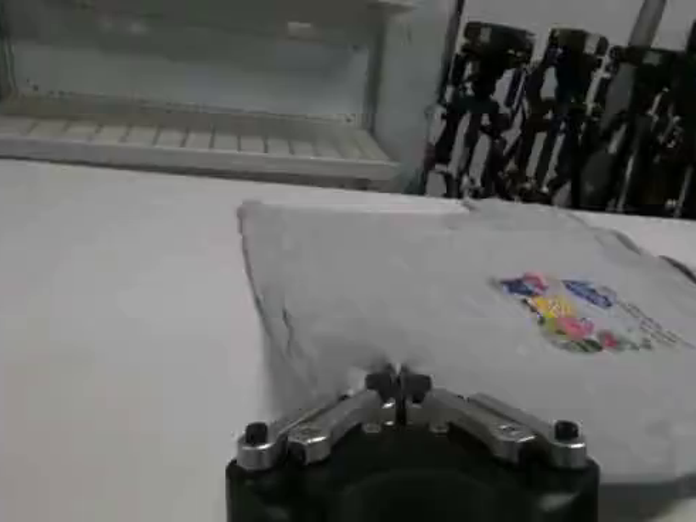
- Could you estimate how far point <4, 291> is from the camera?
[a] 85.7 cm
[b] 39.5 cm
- b
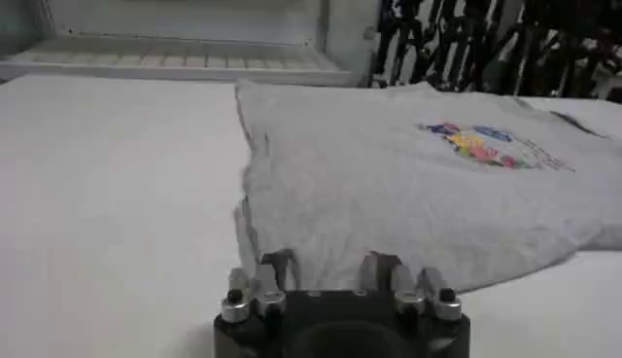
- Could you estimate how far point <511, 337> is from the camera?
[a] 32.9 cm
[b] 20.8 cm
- b
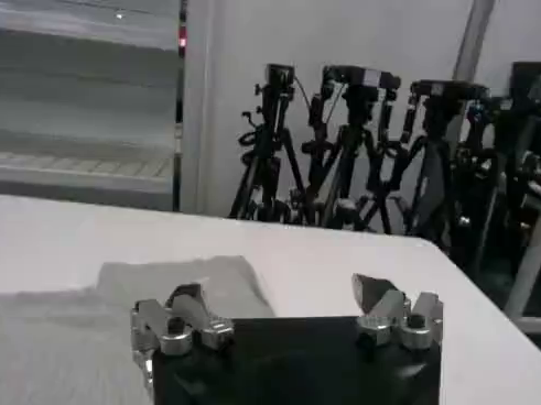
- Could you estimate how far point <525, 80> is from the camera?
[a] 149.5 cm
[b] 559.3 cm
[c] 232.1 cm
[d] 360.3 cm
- a
